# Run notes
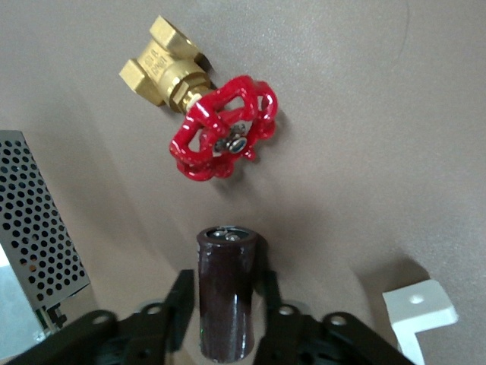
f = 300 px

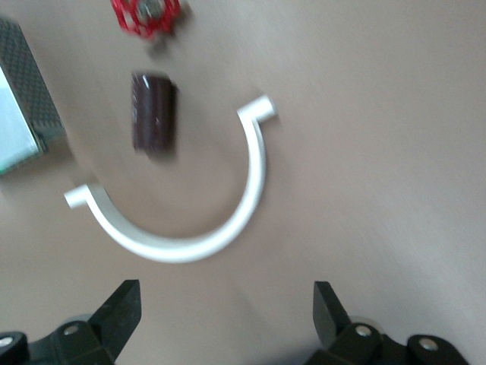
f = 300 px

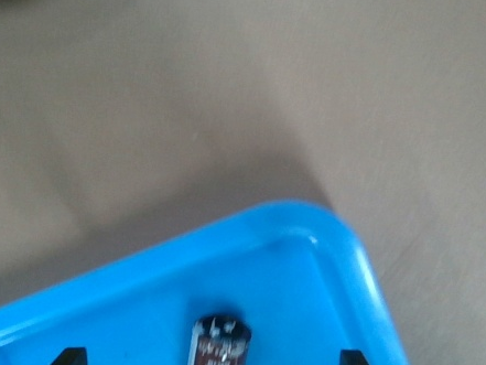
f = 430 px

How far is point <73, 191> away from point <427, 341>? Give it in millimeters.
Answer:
202 mm.
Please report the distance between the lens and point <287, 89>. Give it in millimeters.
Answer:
204 mm.
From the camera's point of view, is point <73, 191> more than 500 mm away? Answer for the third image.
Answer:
No.
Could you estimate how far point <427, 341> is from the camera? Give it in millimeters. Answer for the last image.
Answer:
217 mm.
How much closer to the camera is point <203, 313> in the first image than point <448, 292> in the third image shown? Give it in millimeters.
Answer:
71 mm.
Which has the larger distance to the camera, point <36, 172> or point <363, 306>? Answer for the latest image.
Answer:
Point <36, 172>.
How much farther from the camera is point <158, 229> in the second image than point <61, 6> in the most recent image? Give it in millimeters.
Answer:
65 mm.
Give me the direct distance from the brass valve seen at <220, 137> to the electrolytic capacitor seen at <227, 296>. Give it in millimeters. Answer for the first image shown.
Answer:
74 mm.
